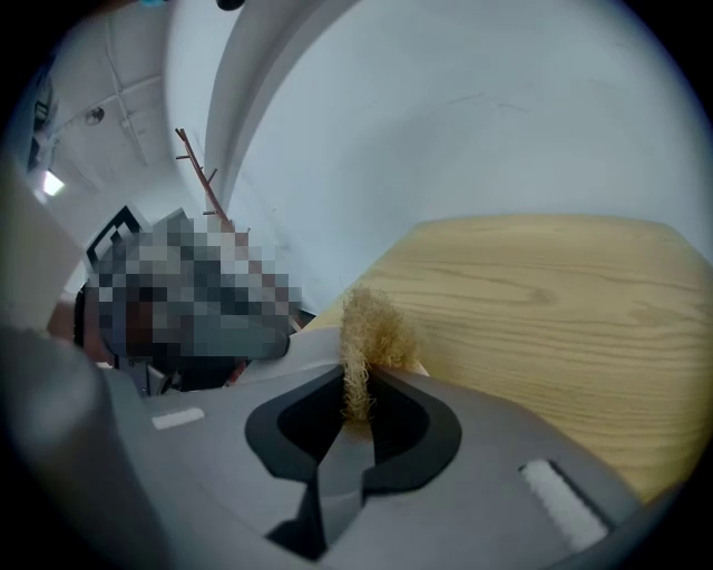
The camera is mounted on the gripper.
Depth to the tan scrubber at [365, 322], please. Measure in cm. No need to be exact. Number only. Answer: 11
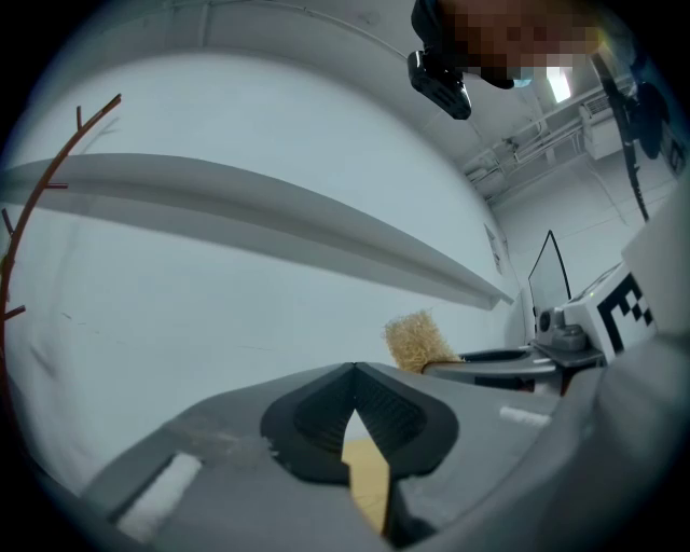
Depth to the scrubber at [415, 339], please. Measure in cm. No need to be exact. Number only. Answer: 14
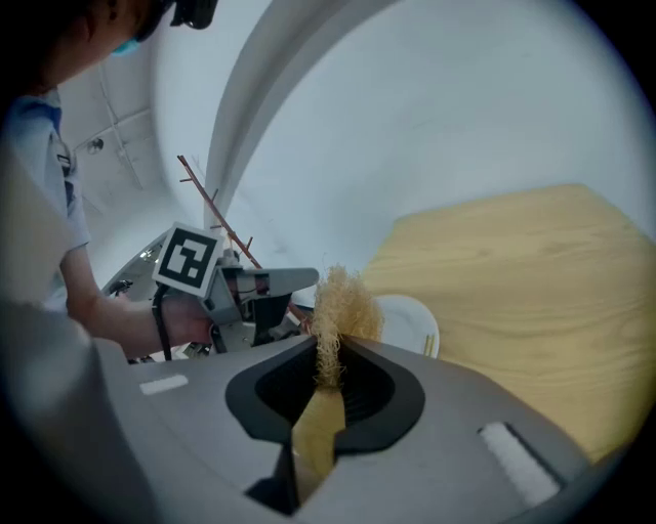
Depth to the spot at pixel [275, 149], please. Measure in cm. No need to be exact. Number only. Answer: 57
